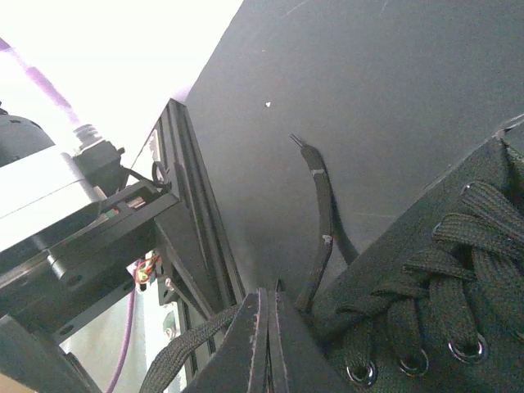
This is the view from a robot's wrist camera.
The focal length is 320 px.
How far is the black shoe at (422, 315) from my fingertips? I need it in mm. 47
